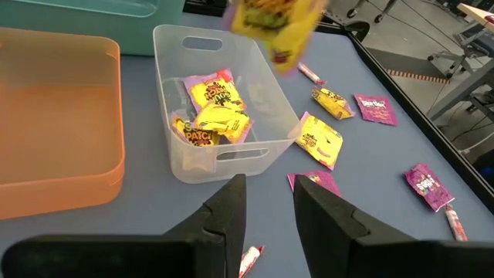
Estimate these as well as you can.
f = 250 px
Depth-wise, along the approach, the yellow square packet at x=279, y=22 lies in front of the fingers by 71 millimeters.
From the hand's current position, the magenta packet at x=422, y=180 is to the right.
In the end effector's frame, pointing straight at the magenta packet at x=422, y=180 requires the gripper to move down.
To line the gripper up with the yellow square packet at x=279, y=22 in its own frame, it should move 8 millimeters right and 70 millimeters up.
